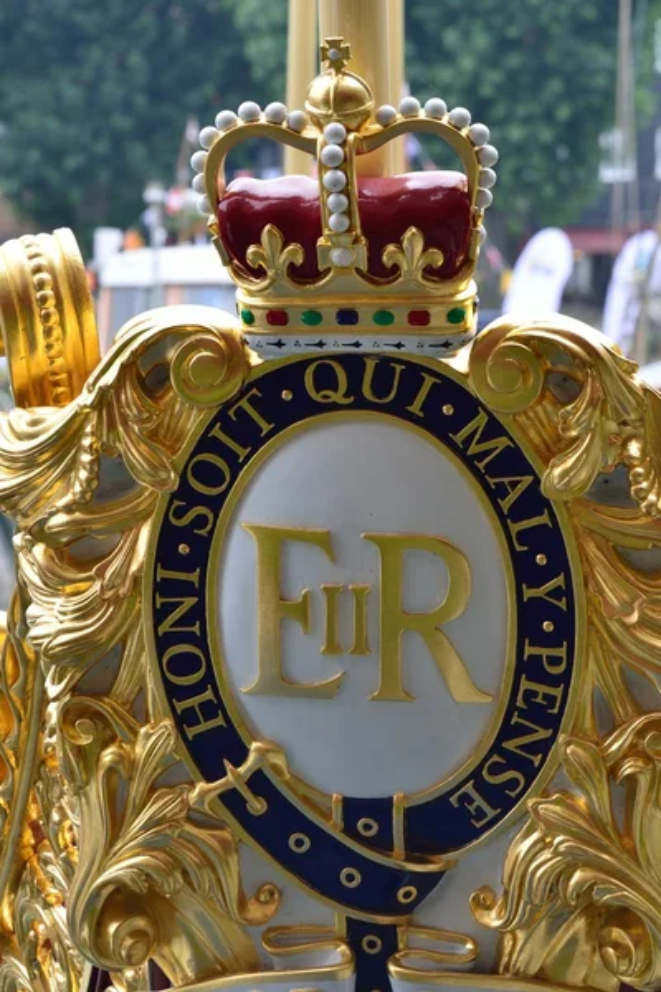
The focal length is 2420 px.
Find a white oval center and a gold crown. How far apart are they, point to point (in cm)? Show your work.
White oval center: at (354, 508), depth ≈ 213.0 cm
Gold crown: at (351, 220), depth ≈ 204.2 cm
Offset across the image ≈ 24.3 cm
Depth offset = 213.0 − 204.2 = 8.8 cm
Distance = √(offset across the image² + depth offset²) = √(24.3² + 8.8²) = 25.8 cm
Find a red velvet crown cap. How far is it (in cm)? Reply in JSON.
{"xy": [374, 205], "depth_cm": 205.6}
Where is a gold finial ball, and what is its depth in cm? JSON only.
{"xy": [339, 100], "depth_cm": 205.2}
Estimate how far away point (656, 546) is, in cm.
211.4
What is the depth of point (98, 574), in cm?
222.8
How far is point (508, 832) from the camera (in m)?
2.175
